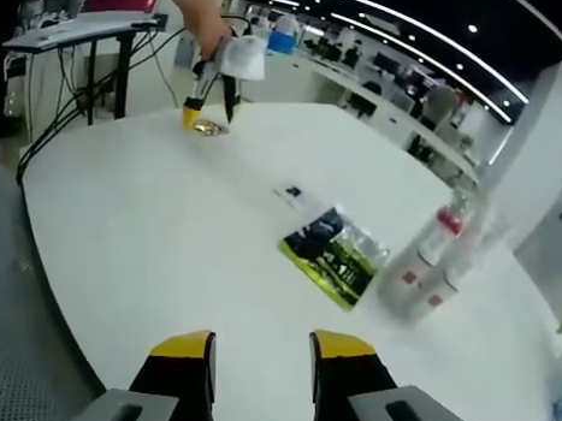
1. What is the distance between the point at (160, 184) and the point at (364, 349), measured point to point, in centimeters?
Close to 30.5cm.
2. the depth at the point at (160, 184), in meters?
About 0.306m from the camera.
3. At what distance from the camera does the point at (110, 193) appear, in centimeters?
Depth: 26.1cm.
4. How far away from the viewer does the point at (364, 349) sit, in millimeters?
I'd estimate 85mm.
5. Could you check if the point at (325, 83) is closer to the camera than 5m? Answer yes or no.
Yes.
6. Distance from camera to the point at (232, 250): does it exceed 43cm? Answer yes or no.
No.
